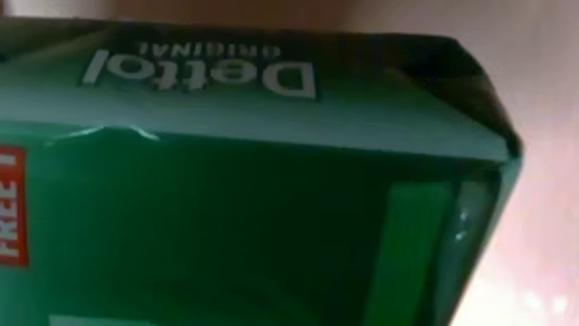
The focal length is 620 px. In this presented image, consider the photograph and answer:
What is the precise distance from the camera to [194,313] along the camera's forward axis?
0.055m

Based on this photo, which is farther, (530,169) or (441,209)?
(530,169)

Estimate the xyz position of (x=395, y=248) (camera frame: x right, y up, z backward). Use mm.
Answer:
(8, -7, -53)

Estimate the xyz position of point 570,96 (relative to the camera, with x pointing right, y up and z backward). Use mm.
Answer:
(51, 12, -124)

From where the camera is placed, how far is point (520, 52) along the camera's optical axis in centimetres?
11.8

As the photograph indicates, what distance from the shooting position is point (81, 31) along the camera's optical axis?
2.34 inches

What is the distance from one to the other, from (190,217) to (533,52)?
0.089 metres

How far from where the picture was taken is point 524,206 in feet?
0.439

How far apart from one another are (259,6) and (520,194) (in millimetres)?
65

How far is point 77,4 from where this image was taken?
4.10 inches

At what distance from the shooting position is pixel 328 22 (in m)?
0.111

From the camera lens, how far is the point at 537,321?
14.8cm

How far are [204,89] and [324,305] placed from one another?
2.1 centimetres

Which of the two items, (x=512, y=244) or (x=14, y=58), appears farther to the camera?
(x=512, y=244)

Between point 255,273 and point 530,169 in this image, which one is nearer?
point 255,273

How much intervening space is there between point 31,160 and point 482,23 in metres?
0.090

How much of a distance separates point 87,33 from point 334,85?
0.025 meters

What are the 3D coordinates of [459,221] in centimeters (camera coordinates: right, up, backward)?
(1.3, -0.5, -5.2)

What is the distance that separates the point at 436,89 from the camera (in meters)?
0.057

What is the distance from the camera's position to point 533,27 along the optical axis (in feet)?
0.382

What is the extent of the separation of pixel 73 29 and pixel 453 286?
0.043m
